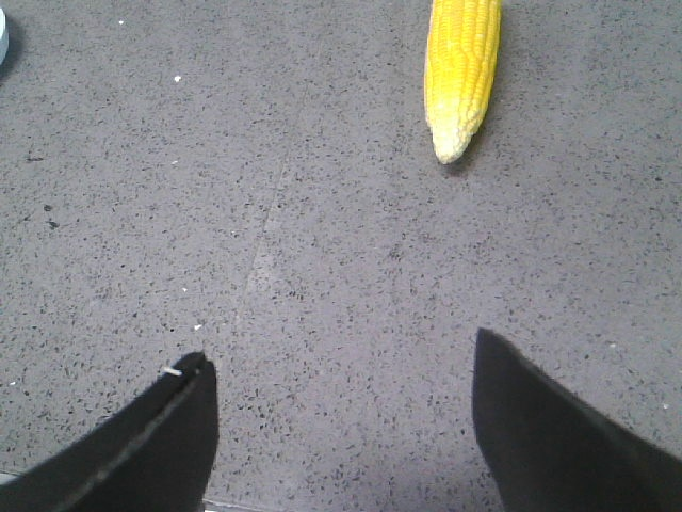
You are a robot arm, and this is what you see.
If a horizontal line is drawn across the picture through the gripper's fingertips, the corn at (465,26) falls above it.
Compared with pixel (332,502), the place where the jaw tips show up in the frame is higher.
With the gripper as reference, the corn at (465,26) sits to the right.
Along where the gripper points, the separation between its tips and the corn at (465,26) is 11.4 inches.
